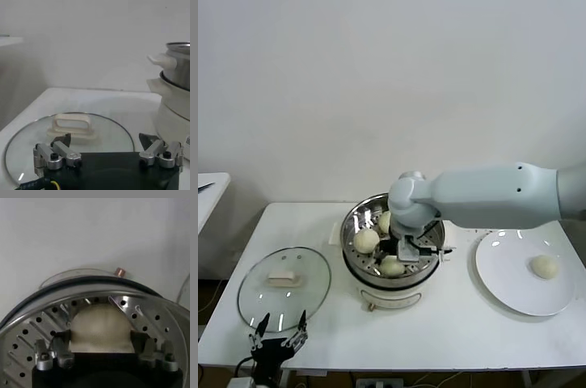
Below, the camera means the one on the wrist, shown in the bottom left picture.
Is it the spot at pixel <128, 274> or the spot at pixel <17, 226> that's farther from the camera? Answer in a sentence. Of the spot at pixel <128, 274> and the spot at pixel <17, 226>, the one with the larger depth is the spot at pixel <128, 274>.
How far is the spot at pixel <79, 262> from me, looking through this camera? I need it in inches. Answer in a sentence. The spot at pixel <79, 262> appears at a camera distance of 14.3 inches.
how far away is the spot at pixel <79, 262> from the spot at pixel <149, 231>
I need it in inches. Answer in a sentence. The spot at pixel <149, 231> and the spot at pixel <79, 262> sit about 6.1 inches from each other.
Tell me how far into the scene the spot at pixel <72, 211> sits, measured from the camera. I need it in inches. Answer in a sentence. The spot at pixel <72, 211> has a depth from the camera of 13.5 inches.
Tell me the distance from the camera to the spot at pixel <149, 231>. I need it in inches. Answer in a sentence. Seen from the camera, the spot at pixel <149, 231> lies at a depth of 14.7 inches.
